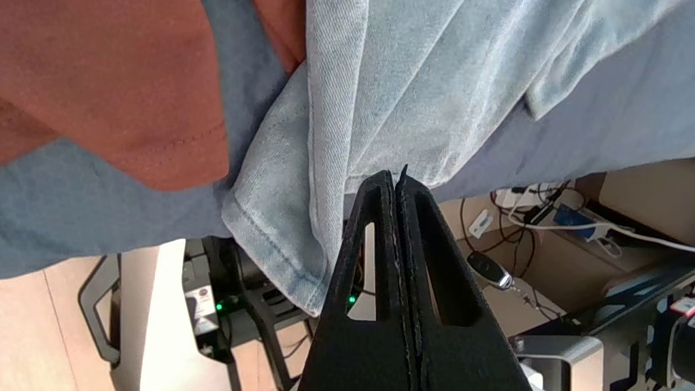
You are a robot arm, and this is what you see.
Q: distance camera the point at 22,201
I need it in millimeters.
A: around 241 millimeters
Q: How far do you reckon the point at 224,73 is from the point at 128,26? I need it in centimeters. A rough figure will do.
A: around 6 centimeters
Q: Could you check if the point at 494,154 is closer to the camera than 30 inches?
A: yes
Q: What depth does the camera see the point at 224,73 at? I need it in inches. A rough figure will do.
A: around 10 inches
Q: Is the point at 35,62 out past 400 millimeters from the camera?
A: no
